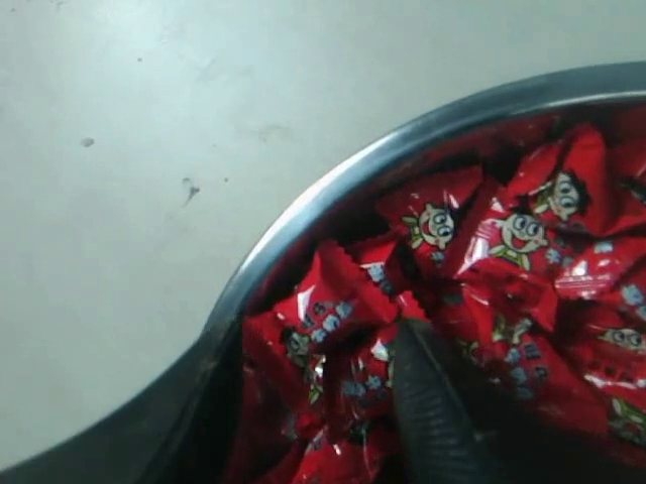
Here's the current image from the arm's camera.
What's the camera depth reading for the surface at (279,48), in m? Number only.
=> 0.171
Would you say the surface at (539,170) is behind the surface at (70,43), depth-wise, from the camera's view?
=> no
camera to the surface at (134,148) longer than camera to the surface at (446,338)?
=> yes
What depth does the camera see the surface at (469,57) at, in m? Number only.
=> 0.152
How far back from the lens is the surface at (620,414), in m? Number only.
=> 0.114
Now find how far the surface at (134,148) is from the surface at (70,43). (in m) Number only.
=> 0.052
